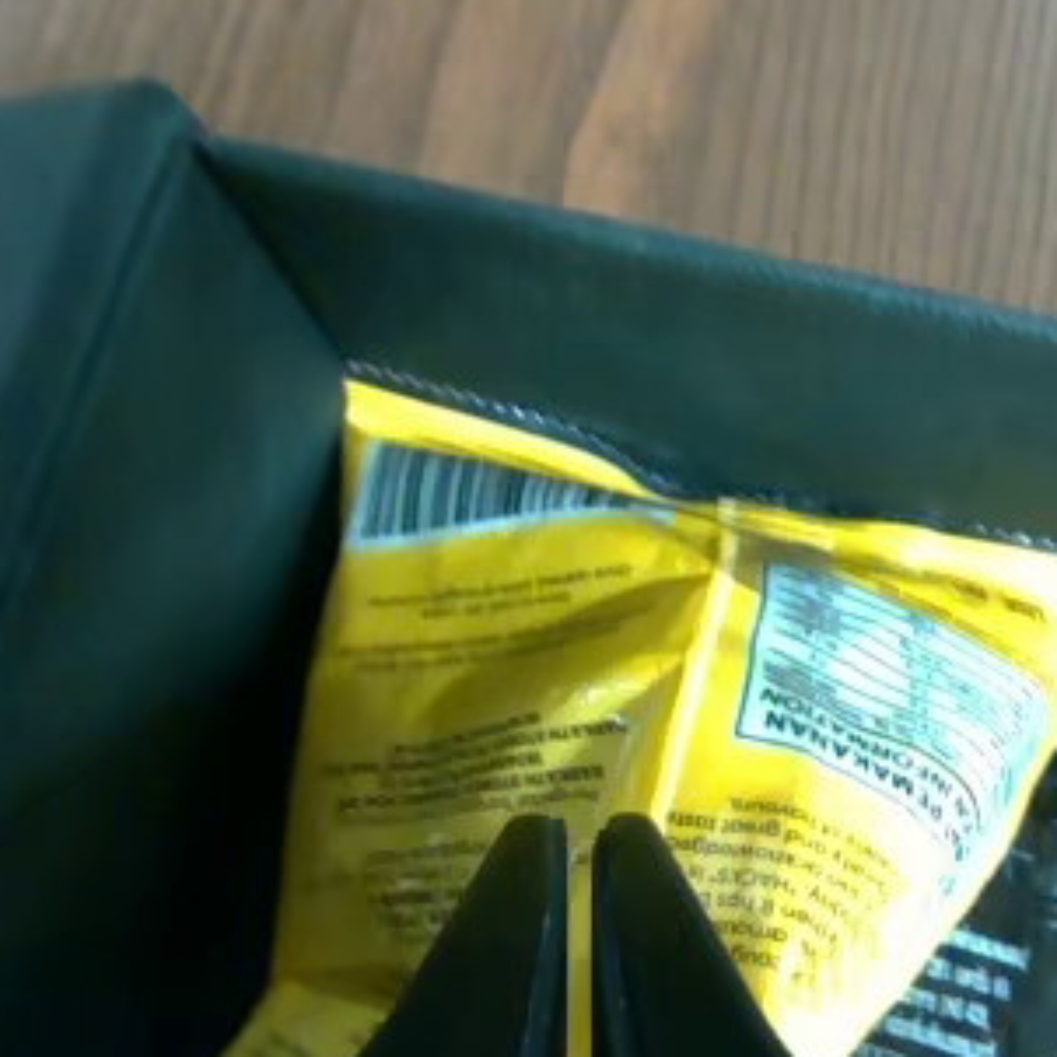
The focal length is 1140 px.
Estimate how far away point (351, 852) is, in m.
0.13
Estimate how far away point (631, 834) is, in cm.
8.7
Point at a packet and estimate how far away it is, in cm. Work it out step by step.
Position in the image: (778, 677)
Edges: (302, 742), (980, 883)
Size in pixels = sqrt((980 - 302)^2 + (883 - 742)^2) = 693 px
Real size ≈ 7.8 cm
Distance from the camera = focal length * real size / size in pixels = 1140 * 7.8 / 693 = 12.8 cm
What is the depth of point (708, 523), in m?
0.13
